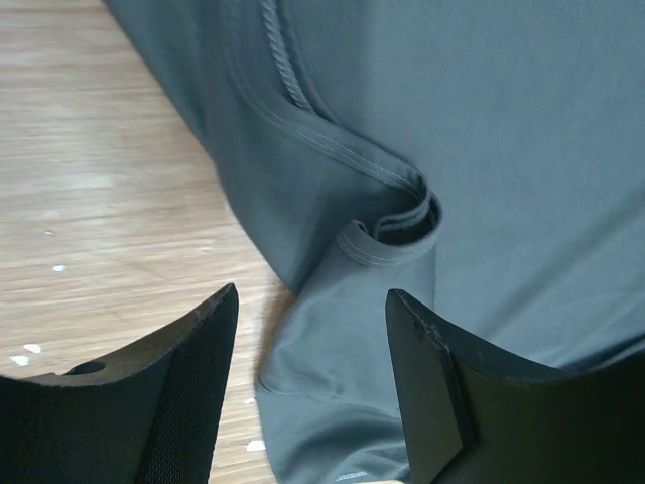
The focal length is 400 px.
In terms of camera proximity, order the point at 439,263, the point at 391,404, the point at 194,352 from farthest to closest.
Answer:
the point at 391,404 → the point at 439,263 → the point at 194,352

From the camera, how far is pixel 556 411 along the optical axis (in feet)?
0.163

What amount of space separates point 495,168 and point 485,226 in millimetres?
33

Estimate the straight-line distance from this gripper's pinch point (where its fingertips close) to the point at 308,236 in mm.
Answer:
47

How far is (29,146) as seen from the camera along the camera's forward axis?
0.145 metres

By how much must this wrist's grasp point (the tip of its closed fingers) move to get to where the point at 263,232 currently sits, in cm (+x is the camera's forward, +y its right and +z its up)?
(3.6, -2.5, 2.4)

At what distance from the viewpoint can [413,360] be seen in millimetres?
109

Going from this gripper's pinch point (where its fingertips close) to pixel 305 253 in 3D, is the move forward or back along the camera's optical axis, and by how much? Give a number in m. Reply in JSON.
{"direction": "forward", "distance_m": 0.047}

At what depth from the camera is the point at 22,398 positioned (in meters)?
0.043

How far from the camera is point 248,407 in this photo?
25.3 cm

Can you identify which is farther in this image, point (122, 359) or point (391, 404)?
point (391, 404)

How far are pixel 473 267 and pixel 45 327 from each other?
8.89 inches

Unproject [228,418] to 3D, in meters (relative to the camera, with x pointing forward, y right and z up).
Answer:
(0.255, -0.062, -0.113)

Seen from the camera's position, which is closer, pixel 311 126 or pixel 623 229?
pixel 311 126

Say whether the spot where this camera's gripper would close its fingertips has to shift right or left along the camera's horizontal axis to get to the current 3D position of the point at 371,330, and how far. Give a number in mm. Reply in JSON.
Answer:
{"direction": "right", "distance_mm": 30}

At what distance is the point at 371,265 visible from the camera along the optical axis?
189mm

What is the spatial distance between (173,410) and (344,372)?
6.43 inches

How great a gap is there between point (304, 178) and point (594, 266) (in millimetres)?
202

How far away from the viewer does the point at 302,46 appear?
0.481 feet

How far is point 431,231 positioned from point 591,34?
0.107 m

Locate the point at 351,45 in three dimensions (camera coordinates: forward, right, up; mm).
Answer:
(150, 11, 75)

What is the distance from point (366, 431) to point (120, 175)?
0.232 m

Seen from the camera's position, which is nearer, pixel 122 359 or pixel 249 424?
pixel 122 359

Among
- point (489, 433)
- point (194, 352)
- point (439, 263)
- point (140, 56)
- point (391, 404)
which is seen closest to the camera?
point (489, 433)

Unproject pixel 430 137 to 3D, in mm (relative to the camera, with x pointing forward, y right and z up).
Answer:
(178, 48, 48)

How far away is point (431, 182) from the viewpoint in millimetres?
191

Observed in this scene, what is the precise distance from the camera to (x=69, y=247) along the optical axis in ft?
0.554
